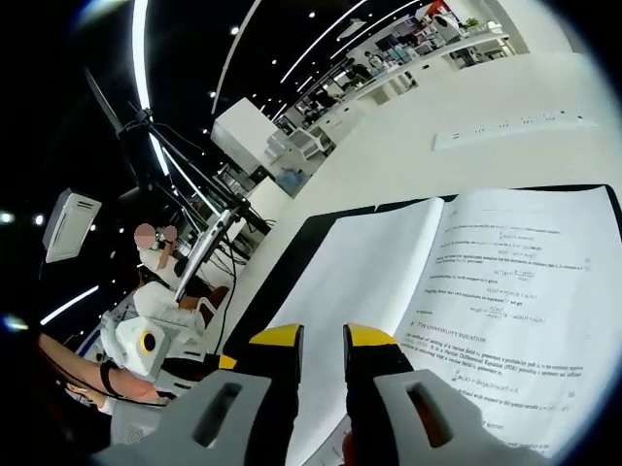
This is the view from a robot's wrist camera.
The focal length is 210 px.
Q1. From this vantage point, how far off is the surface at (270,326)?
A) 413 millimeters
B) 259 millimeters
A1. B)

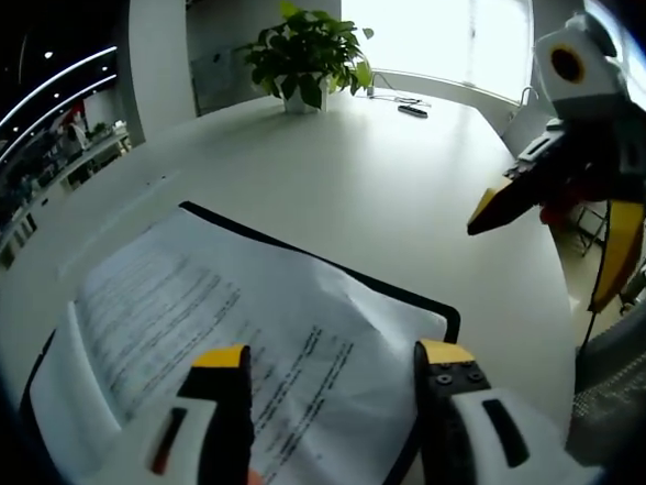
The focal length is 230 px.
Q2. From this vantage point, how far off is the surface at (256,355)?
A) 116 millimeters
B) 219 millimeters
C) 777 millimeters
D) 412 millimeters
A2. A)

